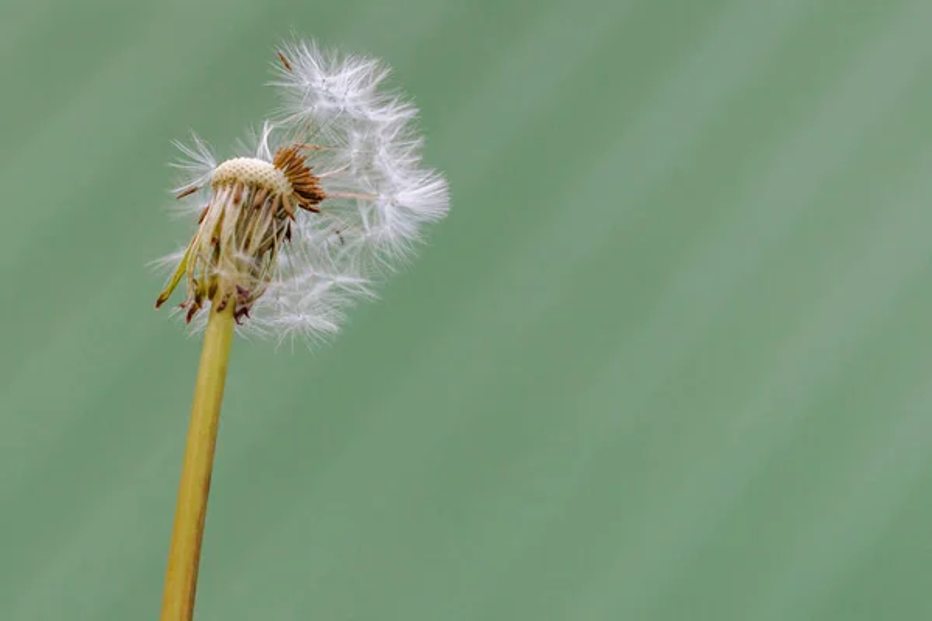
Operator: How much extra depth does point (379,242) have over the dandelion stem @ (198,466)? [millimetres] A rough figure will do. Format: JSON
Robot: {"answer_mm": 37}
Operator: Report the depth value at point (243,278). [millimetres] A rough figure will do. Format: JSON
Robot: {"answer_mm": 209}
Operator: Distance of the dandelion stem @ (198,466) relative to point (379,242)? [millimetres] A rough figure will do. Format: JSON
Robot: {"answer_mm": 51}
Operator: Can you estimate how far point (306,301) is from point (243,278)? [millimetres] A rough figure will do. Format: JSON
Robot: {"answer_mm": 25}
